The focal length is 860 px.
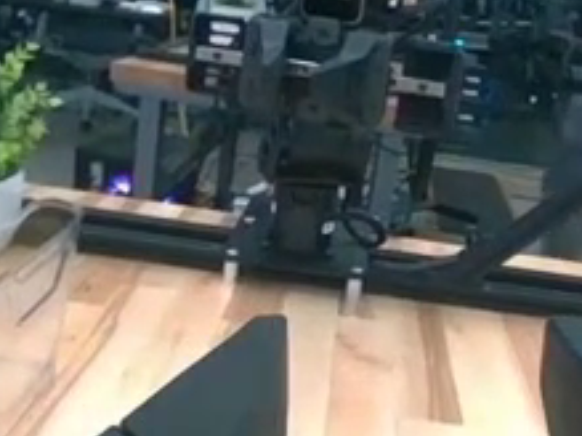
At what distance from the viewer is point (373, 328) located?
2.290ft

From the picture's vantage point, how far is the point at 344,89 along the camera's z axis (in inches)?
22.53

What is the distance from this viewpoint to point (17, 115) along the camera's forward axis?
2.328 feet

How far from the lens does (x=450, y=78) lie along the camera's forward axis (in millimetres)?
589

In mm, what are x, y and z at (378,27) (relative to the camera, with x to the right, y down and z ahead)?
(62, -133, 598)

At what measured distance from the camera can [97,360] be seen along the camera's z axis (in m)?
0.591

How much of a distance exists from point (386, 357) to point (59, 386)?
239 mm

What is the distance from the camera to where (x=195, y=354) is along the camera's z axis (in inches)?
24.30

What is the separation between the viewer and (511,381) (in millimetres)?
632

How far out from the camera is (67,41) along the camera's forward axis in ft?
11.155

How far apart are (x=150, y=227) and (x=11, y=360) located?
0.354m

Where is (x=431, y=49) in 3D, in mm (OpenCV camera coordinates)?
(97, -116, 585)

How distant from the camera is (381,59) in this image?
0.569 metres

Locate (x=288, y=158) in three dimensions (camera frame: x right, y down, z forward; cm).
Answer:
(-0.1, -5.1, 73.1)

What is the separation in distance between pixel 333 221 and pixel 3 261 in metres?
0.285

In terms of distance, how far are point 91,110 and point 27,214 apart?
2699 mm

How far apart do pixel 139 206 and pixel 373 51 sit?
1.418 feet
